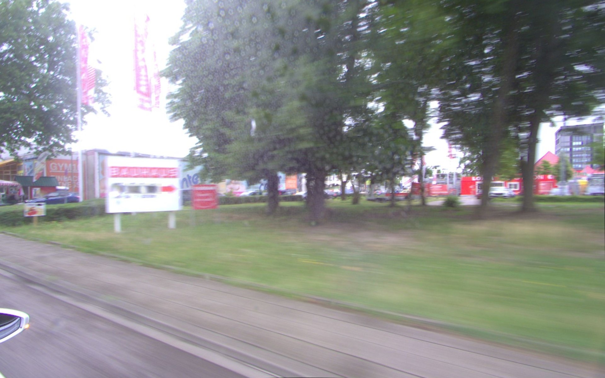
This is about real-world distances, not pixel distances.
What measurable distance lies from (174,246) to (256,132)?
15.4 ft

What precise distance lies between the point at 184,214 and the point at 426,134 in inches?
765

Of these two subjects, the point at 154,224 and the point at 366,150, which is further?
the point at 154,224

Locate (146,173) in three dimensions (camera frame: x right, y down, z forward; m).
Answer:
(-6.02, -0.78, 11.95)

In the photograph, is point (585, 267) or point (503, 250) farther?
point (503, 250)

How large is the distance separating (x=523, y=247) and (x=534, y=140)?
10557 millimetres

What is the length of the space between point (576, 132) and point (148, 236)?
67.9 ft

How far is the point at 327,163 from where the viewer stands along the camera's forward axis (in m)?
11.5

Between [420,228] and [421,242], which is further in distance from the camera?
[420,228]

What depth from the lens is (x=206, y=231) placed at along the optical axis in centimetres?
1082

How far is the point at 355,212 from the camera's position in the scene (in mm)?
18910

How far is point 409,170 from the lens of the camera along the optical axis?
23.5 meters

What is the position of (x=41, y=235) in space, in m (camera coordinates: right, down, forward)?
(-8.28, 1.25, 9.80)

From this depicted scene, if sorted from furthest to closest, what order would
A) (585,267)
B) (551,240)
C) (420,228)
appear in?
1. (420,228)
2. (551,240)
3. (585,267)

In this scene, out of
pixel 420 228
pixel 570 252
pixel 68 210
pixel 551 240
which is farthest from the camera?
pixel 68 210

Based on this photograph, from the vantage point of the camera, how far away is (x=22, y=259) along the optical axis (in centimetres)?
698

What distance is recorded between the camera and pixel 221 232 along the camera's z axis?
34.6 feet

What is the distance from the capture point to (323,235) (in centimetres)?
988

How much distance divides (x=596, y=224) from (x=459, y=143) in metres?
5.49

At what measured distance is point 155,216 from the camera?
16.4 meters

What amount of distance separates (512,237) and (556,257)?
233 cm

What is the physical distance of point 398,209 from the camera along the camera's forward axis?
2223 cm

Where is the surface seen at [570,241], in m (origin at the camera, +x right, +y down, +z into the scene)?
(6.85, 1.16, 7.91)
